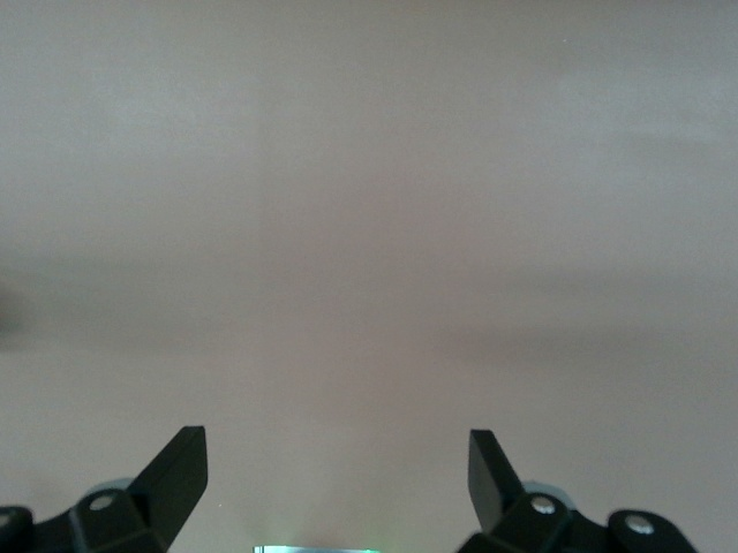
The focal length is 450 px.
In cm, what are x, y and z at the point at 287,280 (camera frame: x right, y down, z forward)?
(-11.0, 0.3, 58.3)

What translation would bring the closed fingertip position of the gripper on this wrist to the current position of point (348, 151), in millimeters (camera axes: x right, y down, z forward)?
(-17, -215, 380)

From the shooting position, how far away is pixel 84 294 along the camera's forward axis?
59.1 cm

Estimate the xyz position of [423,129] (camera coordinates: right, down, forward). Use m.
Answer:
(0.062, -0.179, 0.537)

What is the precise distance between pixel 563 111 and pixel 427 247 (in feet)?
0.751

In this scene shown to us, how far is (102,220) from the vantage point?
56.8 cm

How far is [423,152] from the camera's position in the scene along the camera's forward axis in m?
0.543

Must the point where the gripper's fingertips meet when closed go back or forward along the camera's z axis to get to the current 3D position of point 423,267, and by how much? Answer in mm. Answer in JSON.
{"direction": "forward", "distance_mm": 413}

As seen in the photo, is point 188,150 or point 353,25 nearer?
point 353,25

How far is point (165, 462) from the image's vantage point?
124mm

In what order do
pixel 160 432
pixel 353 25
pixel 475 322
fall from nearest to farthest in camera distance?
pixel 353 25 < pixel 475 322 < pixel 160 432

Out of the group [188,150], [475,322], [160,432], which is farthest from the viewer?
[160,432]

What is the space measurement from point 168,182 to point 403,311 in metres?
0.339

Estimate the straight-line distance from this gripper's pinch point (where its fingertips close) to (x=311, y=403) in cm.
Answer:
48.1

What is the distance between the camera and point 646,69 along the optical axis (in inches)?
20.41

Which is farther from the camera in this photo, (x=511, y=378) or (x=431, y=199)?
(x=511, y=378)

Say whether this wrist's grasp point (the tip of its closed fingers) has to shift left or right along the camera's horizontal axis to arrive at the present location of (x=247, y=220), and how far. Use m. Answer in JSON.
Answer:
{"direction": "left", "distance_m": 0.147}

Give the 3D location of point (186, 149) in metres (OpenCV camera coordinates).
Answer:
(-0.228, -0.159, 0.545)

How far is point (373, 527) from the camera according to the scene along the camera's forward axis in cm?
67.3

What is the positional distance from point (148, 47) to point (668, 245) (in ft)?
2.241

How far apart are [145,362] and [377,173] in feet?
1.339

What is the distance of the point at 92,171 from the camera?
55.3 cm

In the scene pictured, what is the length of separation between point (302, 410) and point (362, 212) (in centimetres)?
29.0

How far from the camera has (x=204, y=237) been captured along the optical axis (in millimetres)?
571

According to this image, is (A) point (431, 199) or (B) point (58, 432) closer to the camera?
(A) point (431, 199)

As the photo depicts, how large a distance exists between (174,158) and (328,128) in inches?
7.62

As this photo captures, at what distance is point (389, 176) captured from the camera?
1.806ft
